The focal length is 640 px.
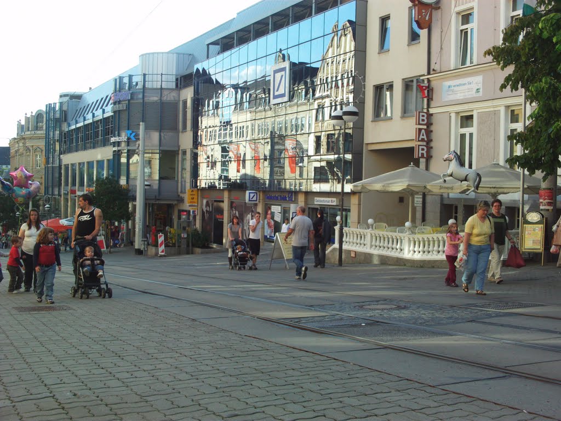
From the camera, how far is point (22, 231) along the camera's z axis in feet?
42.7

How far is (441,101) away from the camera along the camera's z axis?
24.3 meters

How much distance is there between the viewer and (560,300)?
1141 cm

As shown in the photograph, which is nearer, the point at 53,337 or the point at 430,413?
the point at 430,413

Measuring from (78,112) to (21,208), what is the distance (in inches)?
1372

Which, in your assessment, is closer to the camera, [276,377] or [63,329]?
[276,377]

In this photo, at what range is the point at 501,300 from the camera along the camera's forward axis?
37.6ft

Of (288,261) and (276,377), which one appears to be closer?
(276,377)

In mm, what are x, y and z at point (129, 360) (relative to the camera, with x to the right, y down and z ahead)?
(-1598, 1586, 6766)

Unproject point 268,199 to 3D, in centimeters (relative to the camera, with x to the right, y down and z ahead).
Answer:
(-73, -63, 3791)

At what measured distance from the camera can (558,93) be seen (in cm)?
1251

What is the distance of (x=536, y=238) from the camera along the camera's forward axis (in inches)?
626

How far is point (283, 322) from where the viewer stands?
365 inches

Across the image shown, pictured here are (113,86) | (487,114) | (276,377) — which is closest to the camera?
(276,377)

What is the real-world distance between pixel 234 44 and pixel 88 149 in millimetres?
29476

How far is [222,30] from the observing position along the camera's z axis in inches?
1998

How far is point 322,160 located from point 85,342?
25.0 meters

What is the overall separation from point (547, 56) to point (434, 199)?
12.2 m

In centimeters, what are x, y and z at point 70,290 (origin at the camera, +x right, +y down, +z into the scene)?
(-451, 171, 1377)

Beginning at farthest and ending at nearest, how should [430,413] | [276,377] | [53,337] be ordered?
[53,337], [276,377], [430,413]

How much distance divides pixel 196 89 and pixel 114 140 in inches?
402

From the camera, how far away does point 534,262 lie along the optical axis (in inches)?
707

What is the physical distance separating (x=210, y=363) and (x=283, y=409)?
5.61 feet
